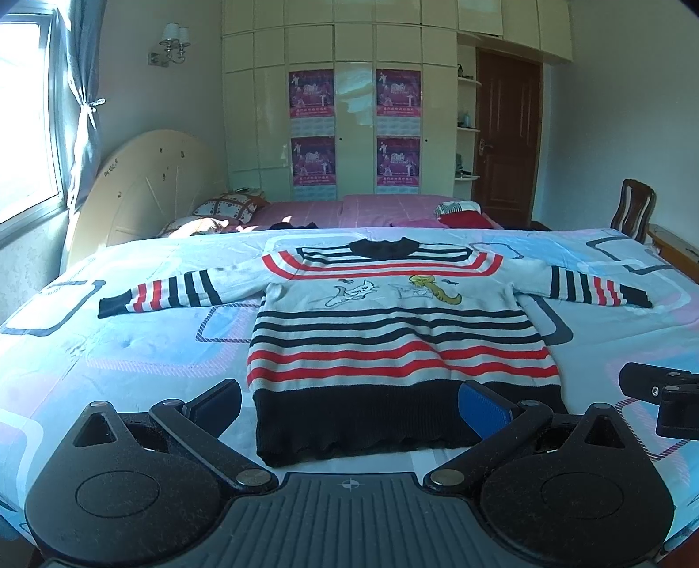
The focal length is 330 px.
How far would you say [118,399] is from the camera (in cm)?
32.2

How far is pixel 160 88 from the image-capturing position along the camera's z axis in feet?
4.925

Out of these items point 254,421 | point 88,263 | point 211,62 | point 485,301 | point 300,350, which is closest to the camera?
point 254,421

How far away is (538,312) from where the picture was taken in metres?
0.496

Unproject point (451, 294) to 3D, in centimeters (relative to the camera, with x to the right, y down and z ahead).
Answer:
(17.5, 1.7, 54.7)

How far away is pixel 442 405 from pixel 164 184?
1895 mm

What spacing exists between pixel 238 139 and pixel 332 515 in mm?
3084

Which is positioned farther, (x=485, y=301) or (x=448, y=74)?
(x=448, y=74)

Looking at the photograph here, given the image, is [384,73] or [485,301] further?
[384,73]

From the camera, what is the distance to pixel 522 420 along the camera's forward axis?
8.1 cm

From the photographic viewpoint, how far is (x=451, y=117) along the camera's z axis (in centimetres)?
259.4

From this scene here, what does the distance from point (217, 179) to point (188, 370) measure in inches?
94.10

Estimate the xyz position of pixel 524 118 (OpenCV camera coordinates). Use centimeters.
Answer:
(190.6, -185.5, 294.3)

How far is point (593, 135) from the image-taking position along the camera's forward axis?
2.242 m

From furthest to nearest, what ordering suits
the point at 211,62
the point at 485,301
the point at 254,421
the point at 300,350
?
1. the point at 211,62
2. the point at 485,301
3. the point at 300,350
4. the point at 254,421

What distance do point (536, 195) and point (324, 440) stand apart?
12.989ft

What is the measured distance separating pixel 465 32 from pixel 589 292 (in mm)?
2887

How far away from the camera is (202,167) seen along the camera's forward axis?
212.3cm

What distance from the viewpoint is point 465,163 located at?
3.170 metres

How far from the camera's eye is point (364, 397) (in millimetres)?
346

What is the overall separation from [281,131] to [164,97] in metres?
1.210

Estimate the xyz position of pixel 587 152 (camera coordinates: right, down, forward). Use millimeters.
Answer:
(2273, -1314, 2387)

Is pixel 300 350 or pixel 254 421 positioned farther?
pixel 300 350
